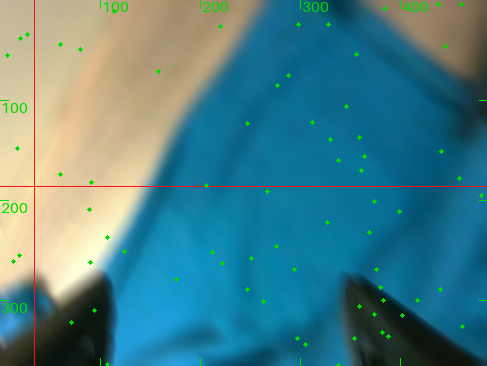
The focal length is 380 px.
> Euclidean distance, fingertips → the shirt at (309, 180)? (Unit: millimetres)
I estimate 198 mm.
